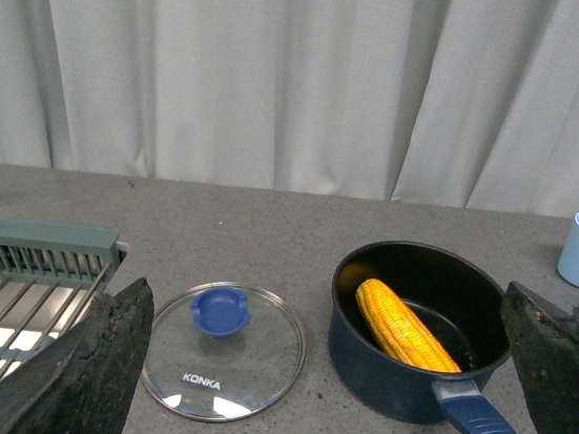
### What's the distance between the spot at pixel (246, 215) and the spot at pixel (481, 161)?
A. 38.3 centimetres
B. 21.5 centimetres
A. 38.3 centimetres

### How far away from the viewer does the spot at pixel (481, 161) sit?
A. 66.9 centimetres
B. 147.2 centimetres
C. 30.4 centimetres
A. 66.9 centimetres

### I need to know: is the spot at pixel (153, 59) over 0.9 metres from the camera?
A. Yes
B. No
B. No

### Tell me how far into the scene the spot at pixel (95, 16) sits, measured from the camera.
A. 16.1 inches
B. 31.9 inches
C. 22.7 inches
C. 22.7 inches

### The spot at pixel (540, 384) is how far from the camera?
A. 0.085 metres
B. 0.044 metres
A. 0.085 metres

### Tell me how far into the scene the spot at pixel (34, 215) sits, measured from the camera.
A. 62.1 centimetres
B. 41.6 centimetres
A. 62.1 centimetres

